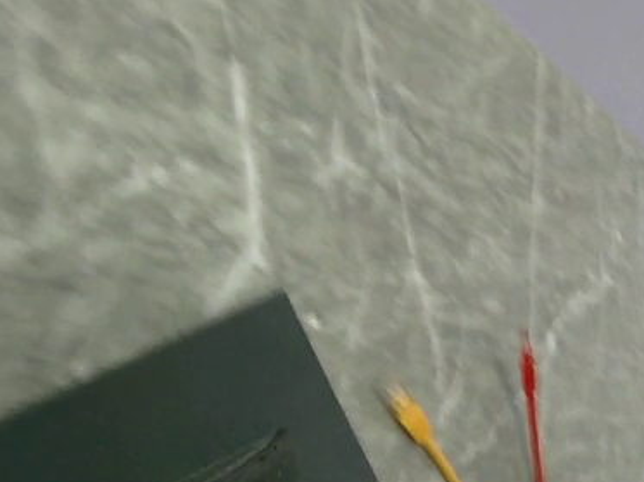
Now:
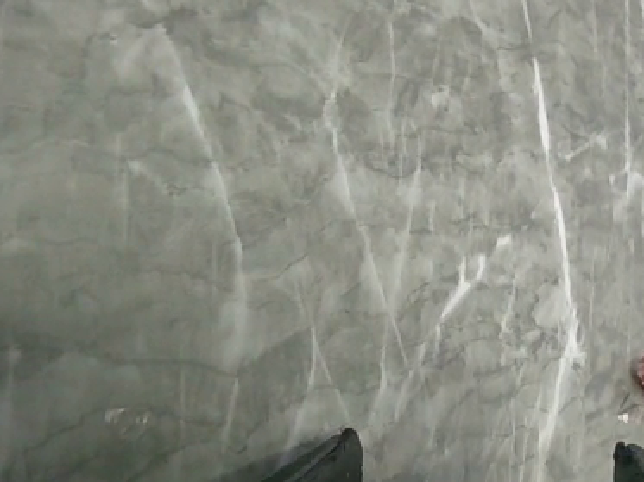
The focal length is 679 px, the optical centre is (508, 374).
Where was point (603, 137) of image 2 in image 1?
[307, 126]
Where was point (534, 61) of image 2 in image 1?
[233, 60]
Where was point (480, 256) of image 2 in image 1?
[160, 169]
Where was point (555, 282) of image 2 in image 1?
[239, 207]
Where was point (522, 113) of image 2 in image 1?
[217, 90]
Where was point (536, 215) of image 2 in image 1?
[225, 158]
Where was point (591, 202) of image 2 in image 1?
[289, 165]
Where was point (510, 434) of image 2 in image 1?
[175, 291]
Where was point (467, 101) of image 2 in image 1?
[159, 69]
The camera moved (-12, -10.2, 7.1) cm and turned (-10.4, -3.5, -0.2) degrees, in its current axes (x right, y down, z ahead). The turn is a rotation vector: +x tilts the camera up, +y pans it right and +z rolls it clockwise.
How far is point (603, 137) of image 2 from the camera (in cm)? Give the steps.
In image 1: (307, 126)
Lens distortion: small
With the camera's turn undone = (307, 126) rotated by (10.4, 3.5, 0.2) degrees = (337, -20)
Shift in x = 337 − 603 = -266 px
Pixels from centre = 337 − 508 = -171 px
Depth = (focal length × move right − pixels from centre × move ahead) / shift = (679 × (-12) − (-171) × 7.1) / (-266) = (-8148 − (-1214.1)) / (-266) = -6933.9 / (-266) = 26.1 cm
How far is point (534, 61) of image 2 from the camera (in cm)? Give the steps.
In image 1: (233, 60)
Lens distortion: small
With the camera's turn undone = (233, 60) rotated by (10.4, 3.5, 0.2) degrees = (255, -96)
Shift in x = 255 − 534 = -279 px
Pixels from centre = 255 − 508 = -253 px
Depth = (focal length × move right − pixels from centre × move ahead) / shift = (679 × (-12) − (-253) × 7.1) / (-279) = (-8148 − (-1796.3)) / (-279) = -6351.7 / (-279) = 22.8 cm
